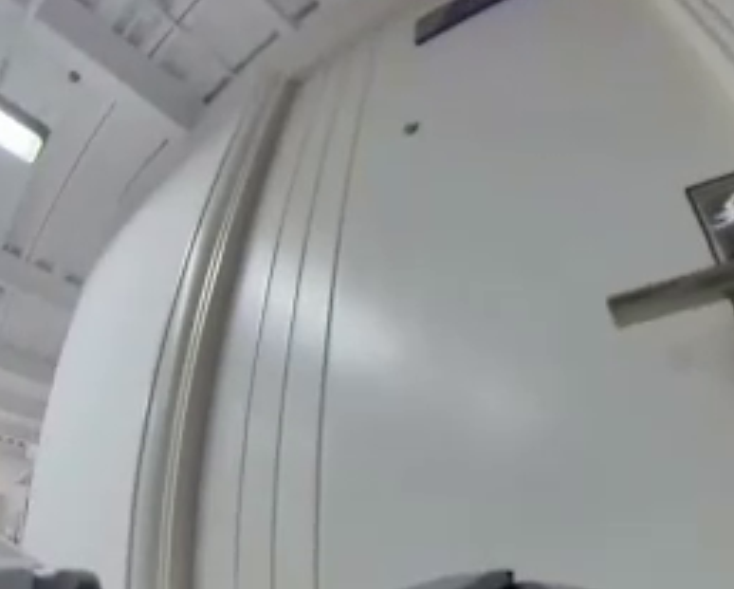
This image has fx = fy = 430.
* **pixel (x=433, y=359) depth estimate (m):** 0.415
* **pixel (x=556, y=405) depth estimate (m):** 0.304
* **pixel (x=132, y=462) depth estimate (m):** 0.755
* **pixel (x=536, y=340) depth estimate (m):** 0.345
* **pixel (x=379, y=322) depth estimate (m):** 0.495
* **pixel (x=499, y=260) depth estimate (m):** 0.418
